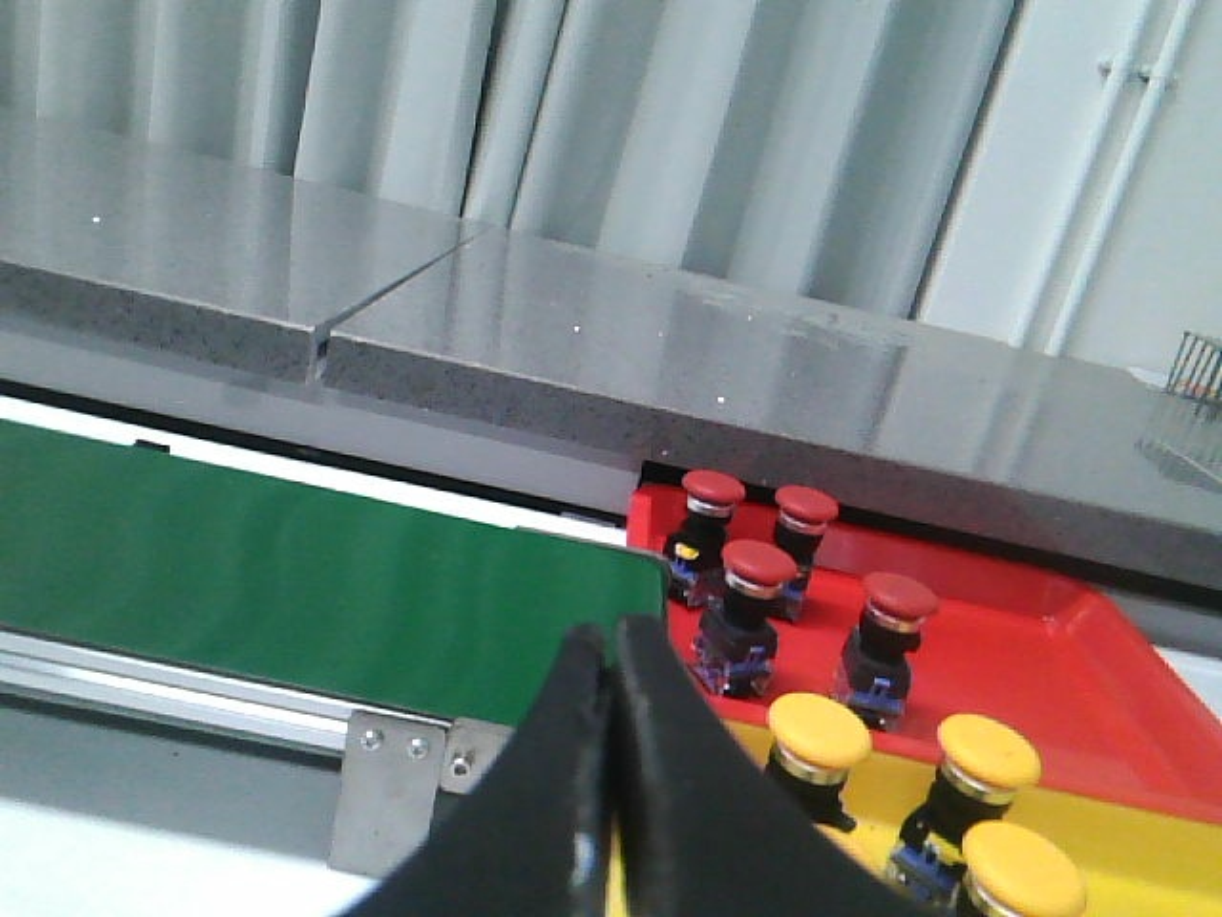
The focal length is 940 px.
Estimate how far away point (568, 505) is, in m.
0.656
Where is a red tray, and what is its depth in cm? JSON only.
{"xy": [1024, 648], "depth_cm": 60.4}
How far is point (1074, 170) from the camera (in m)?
1.142
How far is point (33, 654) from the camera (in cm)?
31.2
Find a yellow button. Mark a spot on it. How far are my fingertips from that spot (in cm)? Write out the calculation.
Where the fingertips would meet: pixel (629, 694), depth ≈ 11.7 cm
Yellow button: pixel (812, 726), depth ≈ 34.4 cm
Ahead = object depth − fingertip depth = 34.4 − 11.7 = 22.7 cm
Right of the fingertips ≈ 7.2 cm
Down from the fingertips ≈ 7.4 cm
Straight-line distance = √(ahead² + right² + down²) = √(22.7² + 7.2² + 7.4²) = 24.9 cm
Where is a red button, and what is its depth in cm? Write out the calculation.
Pixel: (757, 562)
Edges: (727, 546), (790, 578)
Apparent span = √((790 − 727)² + (578 − 546)²) = 71 px
Physical span ≈ 3.5 cm
Distance from the camera = focal length × physical span ÷ apparent span = 940 × 3.5 ÷ 71 = 46.3 cm
